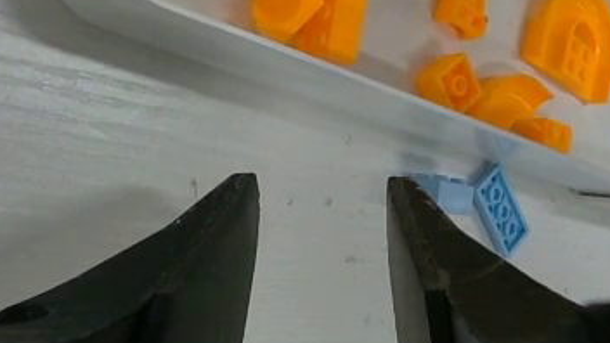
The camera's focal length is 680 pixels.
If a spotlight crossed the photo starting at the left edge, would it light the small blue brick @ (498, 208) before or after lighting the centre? After
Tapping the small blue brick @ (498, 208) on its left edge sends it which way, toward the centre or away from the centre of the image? Away from the centre
